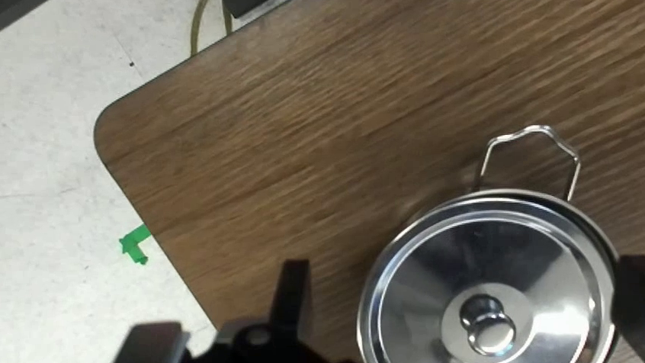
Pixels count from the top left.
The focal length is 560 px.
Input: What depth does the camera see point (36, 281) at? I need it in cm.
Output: Estimated at 107.1 centimeters.
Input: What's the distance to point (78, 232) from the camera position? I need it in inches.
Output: Roughly 41.2 inches from the viewpoint.
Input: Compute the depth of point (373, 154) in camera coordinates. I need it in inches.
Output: About 9.3 inches.
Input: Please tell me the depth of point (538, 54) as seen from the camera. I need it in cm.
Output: It's 22.2 centimeters away.
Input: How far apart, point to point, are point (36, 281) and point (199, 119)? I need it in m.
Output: My estimate is 0.978 meters.
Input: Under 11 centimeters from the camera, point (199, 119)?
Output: no
